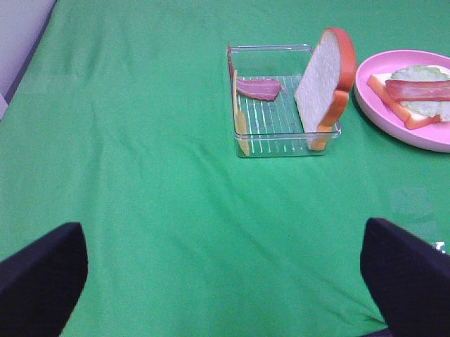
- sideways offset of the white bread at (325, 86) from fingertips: Right by 0.128 metres
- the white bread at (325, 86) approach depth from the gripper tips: 0.318 metres
